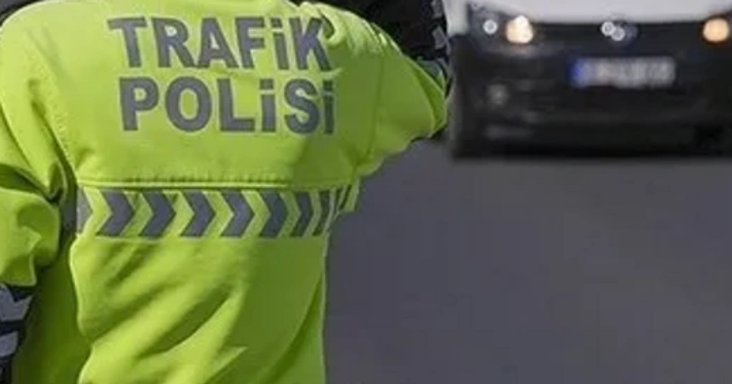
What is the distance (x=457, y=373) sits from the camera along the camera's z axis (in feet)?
41.9

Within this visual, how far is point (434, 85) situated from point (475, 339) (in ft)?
28.5

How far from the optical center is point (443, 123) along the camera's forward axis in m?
5.02

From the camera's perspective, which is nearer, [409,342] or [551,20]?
[409,342]

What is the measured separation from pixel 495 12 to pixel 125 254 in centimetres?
1668

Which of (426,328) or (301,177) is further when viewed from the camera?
(426,328)

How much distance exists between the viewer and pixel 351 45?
480 cm

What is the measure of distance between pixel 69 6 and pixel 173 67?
14 centimetres

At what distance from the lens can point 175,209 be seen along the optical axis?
4593mm

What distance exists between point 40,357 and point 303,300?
1.02 feet

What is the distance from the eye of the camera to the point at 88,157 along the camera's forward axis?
4.57 metres

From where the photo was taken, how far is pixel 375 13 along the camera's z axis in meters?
5.10

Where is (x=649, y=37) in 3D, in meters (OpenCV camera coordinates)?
(1.43, -0.78, 21.01)

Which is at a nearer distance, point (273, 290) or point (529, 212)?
point (273, 290)

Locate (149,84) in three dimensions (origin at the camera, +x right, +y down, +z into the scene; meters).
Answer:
(-0.24, -0.12, 4.58)

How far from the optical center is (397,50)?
493cm

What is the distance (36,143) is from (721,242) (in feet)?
41.1

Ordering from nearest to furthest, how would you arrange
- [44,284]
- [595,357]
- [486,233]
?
1. [44,284]
2. [595,357]
3. [486,233]

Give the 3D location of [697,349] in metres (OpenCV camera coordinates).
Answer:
(1.06, 0.51, 13.32)

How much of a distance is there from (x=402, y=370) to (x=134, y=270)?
827 centimetres

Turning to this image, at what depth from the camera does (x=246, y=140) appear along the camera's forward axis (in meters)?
4.63

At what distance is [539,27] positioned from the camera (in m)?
21.1

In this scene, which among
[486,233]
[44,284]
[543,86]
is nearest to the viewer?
[44,284]
